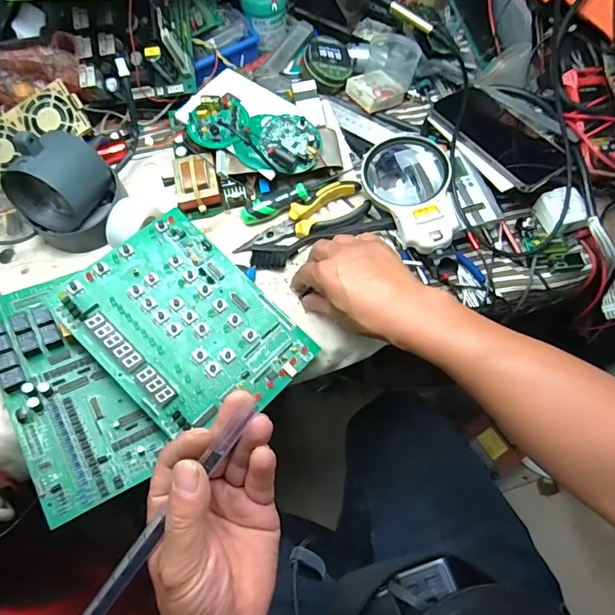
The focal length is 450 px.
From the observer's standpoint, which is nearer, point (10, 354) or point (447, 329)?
point (447, 329)

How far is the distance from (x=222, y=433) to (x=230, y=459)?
0.118 feet

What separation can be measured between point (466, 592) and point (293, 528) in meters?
0.485

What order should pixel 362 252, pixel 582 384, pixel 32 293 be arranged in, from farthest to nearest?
1. pixel 32 293
2. pixel 362 252
3. pixel 582 384

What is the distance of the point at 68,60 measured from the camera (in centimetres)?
50.6

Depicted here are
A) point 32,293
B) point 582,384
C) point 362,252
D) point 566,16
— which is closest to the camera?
point 582,384

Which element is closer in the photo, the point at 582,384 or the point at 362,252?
the point at 582,384

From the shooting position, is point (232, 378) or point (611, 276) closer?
point (232, 378)

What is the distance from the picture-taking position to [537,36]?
542mm

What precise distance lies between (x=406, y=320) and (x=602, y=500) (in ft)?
0.602

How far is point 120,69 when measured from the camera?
19.54 inches

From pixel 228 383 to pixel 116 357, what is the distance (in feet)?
0.341

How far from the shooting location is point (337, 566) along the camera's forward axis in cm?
72.8

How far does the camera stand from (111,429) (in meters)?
0.420

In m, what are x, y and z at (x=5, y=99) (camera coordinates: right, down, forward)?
(-0.350, -0.241, 0.523)

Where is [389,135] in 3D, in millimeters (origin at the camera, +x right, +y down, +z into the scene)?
(103, -216, 567)

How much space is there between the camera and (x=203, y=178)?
50.8 centimetres

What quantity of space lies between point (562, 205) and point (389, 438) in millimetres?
375

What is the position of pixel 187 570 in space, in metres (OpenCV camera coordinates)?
(-0.067, 0.148, 0.254)

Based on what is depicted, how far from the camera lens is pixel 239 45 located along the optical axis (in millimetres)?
577

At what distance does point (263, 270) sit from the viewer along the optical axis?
0.495m

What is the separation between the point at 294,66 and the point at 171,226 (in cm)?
30.0

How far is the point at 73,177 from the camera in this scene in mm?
461
